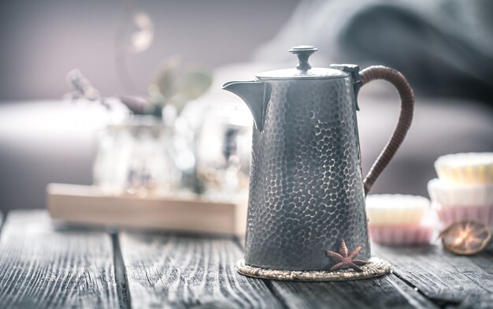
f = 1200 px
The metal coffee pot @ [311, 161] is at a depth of 43.8 in.
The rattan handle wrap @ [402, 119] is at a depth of 46.6 in.
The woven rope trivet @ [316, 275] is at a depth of 43.4 in.
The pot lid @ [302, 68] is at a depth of 44.6 in.
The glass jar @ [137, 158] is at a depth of 61.7 in.
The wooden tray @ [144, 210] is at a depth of 60.2 in.
